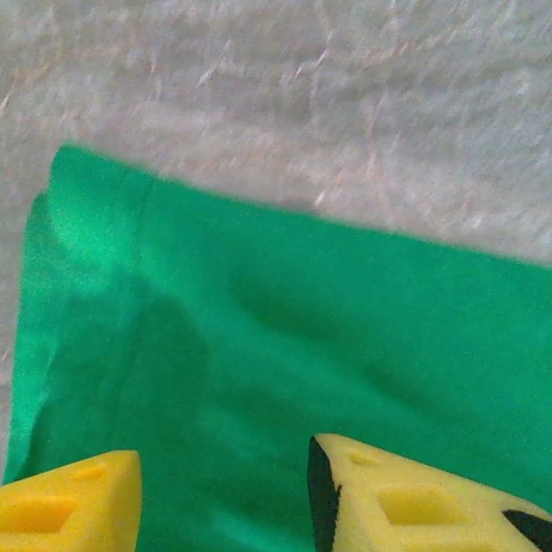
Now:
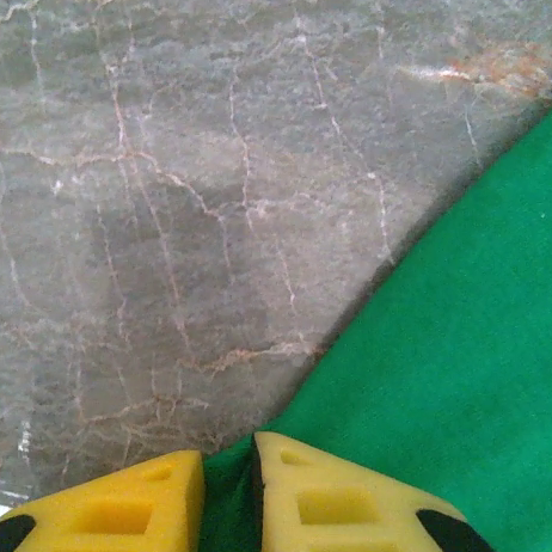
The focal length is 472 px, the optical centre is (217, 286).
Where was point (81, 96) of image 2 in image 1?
[343, 133]
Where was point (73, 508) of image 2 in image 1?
on the gripper
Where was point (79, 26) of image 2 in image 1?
[346, 81]
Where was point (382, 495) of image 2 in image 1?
on the gripper
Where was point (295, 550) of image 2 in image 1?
on the gripper
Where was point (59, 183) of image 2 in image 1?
[321, 197]
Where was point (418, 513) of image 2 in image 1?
on the gripper
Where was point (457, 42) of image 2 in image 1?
out of view
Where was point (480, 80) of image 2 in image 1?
out of view
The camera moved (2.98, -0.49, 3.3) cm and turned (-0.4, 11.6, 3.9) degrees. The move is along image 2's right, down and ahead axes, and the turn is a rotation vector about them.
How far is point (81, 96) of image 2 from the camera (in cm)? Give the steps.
Same point in image 1: (343, 133)
Lens distortion: small
With the camera's turn undone = (343, 133) rotated by (0.4, -11.6, -3.9) degrees = (234, 129)
Disparity in x = 234 - 81 = 153 px
Pixels from centre = 234 - 217 = 17 px
Depth = (focal length * move right - pixels from centre * move ahead) / disparity = (472 * 2.98 - 17 * 3.3) / 153 = (1406.56 - 56.1) / 153 = 1350.46 / 153 = 8.8 cm
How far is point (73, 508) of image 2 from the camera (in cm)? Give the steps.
Same point in image 1: it moves with the camera, so can't triangulate
Depth by eye: about 6.9 cm
